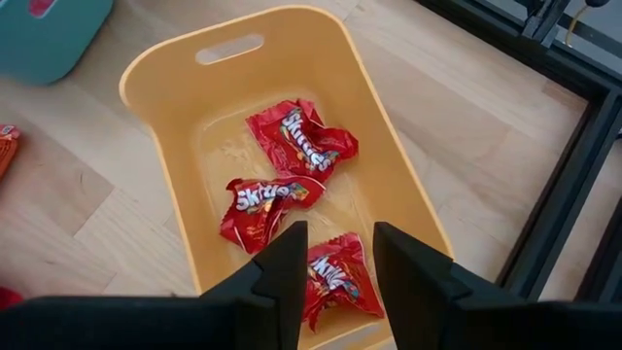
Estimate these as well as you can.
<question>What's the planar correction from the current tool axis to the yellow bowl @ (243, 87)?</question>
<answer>Left by 6.6 centimeters and up by 3.5 centimeters.</answer>
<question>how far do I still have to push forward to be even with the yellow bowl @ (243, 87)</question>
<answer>~16.1 centimeters.</answer>
